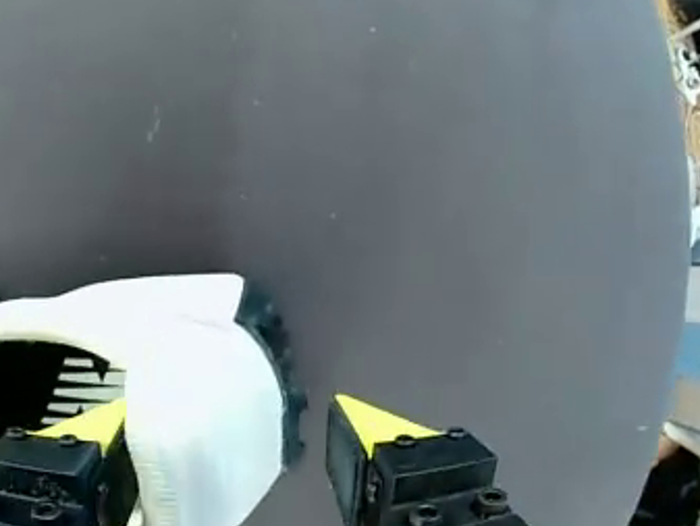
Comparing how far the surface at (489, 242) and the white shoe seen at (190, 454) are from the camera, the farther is the surface at (489, 242).
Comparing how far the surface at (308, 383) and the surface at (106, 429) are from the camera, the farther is the surface at (308, 383).
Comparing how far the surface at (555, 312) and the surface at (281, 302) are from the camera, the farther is the surface at (555, 312).
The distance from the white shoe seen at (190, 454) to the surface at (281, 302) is 111 millimetres.
